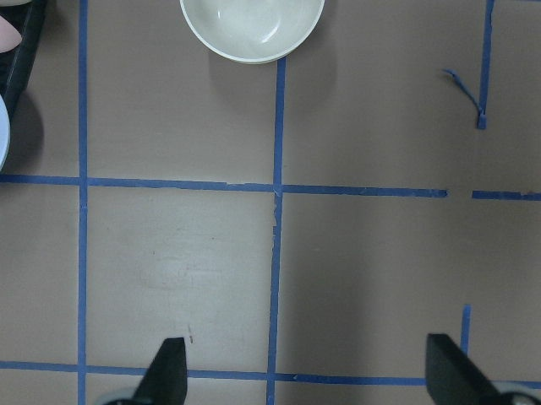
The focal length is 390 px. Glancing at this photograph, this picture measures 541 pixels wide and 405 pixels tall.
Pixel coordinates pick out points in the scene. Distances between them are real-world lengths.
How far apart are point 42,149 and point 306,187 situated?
33.4cm

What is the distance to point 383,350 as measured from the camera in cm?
49.9

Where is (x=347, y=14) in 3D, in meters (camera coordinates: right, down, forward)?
(0.089, -0.226, 0.472)

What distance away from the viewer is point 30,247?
1.631ft

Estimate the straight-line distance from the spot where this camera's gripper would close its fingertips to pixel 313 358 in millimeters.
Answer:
371

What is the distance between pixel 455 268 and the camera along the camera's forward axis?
0.490 metres

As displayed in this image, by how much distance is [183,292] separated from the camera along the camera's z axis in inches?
19.61

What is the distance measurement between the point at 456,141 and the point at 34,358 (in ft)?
1.983

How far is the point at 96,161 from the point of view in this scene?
489 millimetres

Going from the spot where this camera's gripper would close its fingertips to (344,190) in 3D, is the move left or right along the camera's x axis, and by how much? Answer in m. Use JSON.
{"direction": "right", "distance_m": 0.075}

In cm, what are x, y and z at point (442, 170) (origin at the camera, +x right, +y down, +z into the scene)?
(20.8, -3.9, 48.2)

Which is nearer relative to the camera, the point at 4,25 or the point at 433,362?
the point at 433,362

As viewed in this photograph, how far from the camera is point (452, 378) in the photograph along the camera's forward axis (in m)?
0.123

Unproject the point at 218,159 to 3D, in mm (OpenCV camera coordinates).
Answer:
(-69, -53, 486)

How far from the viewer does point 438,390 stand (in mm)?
134

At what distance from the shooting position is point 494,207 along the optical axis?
484 mm

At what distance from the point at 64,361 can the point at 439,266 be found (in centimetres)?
49.7

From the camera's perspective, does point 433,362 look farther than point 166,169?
No

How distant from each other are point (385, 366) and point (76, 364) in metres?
0.400

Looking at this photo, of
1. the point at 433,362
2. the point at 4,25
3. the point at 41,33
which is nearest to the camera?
the point at 433,362

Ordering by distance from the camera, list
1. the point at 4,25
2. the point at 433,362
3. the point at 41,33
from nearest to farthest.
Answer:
the point at 433,362 < the point at 4,25 < the point at 41,33

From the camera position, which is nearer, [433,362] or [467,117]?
[433,362]

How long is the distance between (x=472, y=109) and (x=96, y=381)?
1.932ft

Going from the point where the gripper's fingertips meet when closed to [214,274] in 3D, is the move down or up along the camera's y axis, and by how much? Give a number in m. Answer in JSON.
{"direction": "down", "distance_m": 0.034}

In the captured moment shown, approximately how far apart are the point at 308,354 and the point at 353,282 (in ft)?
0.363

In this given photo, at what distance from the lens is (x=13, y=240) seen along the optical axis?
1.630ft

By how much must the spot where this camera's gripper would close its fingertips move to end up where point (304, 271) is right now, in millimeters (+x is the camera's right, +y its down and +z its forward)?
(27, 29, 333)
